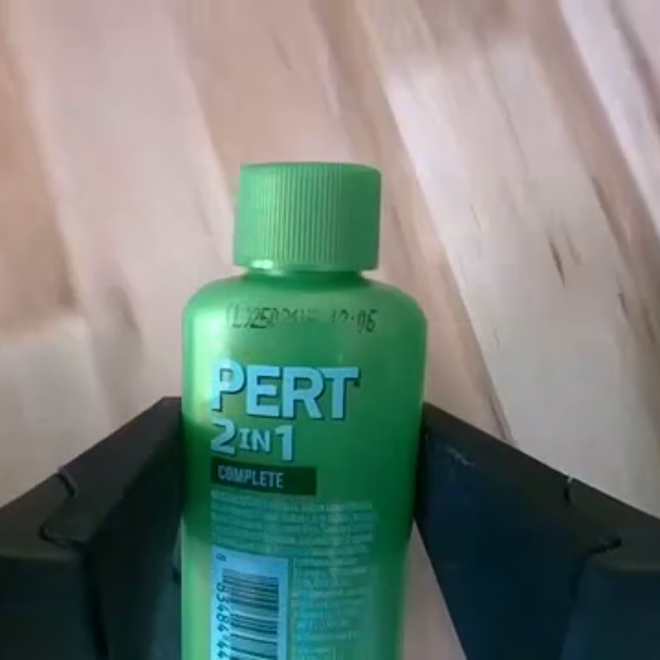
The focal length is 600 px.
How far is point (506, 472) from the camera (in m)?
0.075
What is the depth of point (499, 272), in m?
0.136
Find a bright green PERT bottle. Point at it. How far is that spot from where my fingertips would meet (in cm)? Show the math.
Where the fingertips would meet: pixel (299, 439), depth ≈ 11.0 cm
Bright green PERT bottle: pixel (303, 336), depth ≈ 8.4 cm
Forward = object depth − fingertip depth = 8.4 − 11.0 = -2.6 cm
Right of the fingertips ≈ -0.2 cm
Down from the fingertips ≈ -1.9 cm
Distance = √(forward² + right² + down²) = √((-2.6)² + (-0.2)² + (-1.9)²) = 3.2 cm
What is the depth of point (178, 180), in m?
0.152
